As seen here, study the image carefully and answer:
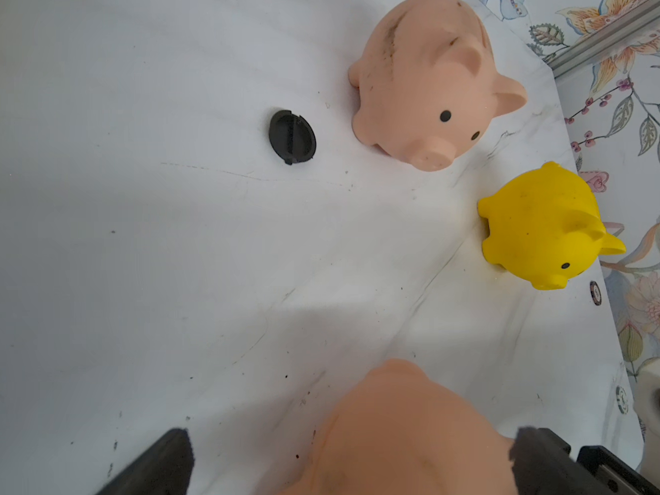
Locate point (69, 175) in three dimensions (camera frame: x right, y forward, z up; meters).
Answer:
(-0.117, 0.162, 0.030)

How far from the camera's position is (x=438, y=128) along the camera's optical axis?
0.748 ft

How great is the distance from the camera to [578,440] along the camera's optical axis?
394 mm

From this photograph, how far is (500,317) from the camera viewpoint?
0.35 metres

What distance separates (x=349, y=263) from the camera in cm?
24.4

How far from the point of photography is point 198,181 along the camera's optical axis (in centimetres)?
19.6

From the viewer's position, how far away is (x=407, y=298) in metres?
0.27

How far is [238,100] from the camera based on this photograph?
22.3cm

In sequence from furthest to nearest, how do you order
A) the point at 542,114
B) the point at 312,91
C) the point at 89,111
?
the point at 542,114 → the point at 312,91 → the point at 89,111

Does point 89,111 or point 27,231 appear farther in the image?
point 89,111

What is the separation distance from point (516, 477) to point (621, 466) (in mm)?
155

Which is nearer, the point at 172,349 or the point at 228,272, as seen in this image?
the point at 172,349

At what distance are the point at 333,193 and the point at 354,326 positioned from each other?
92 mm

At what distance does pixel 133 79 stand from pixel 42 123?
0.05 m

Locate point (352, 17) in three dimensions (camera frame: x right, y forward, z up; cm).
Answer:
(2.2, 31.3, 19.7)

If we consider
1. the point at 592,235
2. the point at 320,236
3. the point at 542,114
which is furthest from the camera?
the point at 542,114

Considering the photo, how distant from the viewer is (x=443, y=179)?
13.55 inches

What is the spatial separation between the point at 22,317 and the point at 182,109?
12.2 cm

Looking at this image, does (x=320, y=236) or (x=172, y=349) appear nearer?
(x=172, y=349)

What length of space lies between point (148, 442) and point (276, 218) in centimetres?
12.7

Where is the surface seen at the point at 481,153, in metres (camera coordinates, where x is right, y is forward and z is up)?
(0.188, 0.408, 0.109)

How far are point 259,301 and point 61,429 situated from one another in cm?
9.7

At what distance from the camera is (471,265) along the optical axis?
33.8cm
